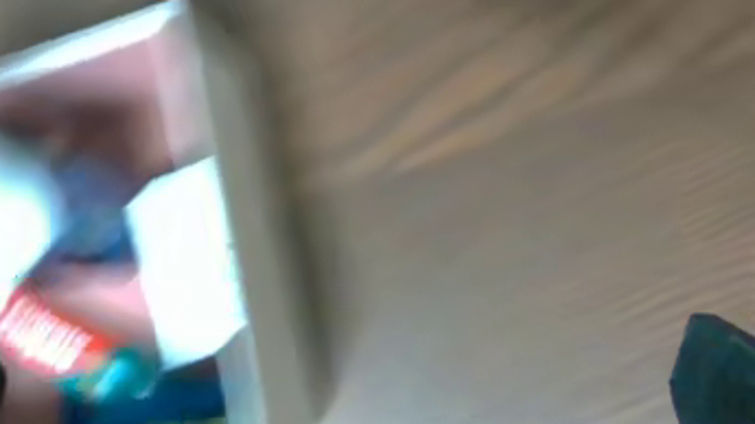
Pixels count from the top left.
Would you need to slide right to line up with the container seen at (248, 221)? Reply YES or NO.
=> NO
What's the approach-axis offset to the container seen at (248, 221) from the fingertips?
=> Approximately 19.4 cm
